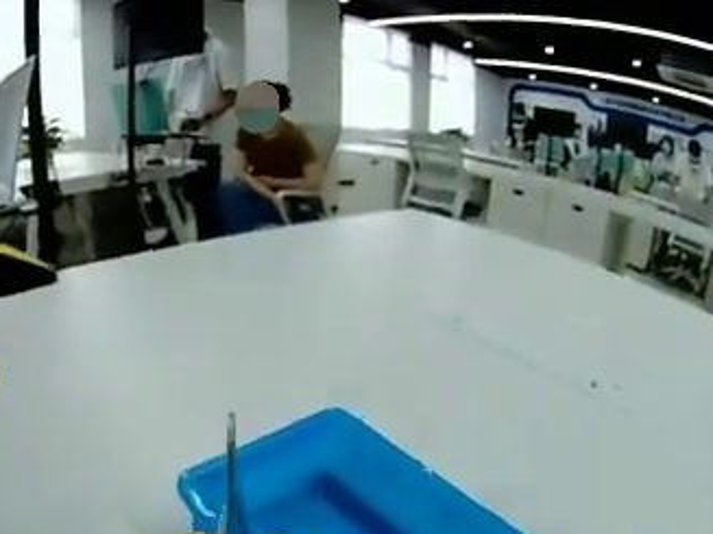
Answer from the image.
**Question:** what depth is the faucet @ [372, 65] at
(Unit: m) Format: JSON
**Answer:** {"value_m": null}

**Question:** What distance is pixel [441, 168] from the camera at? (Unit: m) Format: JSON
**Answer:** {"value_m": 2.96}

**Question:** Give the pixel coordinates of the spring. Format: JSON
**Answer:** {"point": null}

